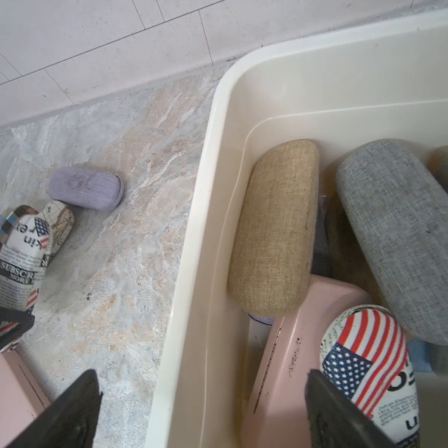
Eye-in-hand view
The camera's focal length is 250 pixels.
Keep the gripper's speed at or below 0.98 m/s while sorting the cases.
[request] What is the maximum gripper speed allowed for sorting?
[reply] 0.98 m/s
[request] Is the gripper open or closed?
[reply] The gripper is open.
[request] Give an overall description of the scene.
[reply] A cream-white plastic bin on a marbled surface holds several rounded cases, including tan, grey, pink and flag-patterned ones. More cases lie on the surface to the left of the bin, and a pale tiled wall runs behind it. Dark gripper fingers show at the bottom edge.
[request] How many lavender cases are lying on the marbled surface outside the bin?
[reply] There is one lavender case outside the bin.
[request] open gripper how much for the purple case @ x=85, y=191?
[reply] 0.06 meters.
